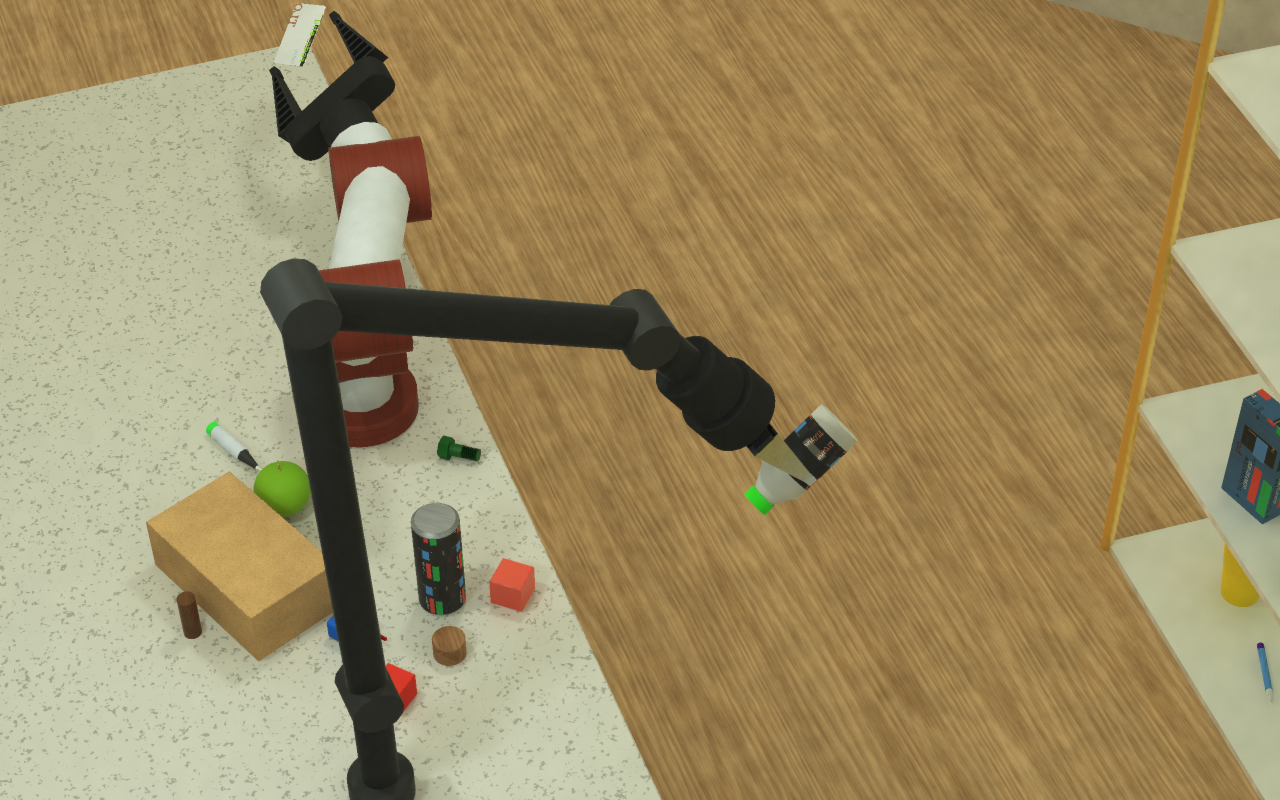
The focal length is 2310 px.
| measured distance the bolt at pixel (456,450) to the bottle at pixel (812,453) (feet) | 1.9 |
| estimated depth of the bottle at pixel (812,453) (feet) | 7.6 |
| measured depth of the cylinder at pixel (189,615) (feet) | 8.3 |
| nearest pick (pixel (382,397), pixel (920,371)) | pixel (382,397) |
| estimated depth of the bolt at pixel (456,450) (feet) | 9.0 |
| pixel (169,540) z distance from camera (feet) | 8.4 |
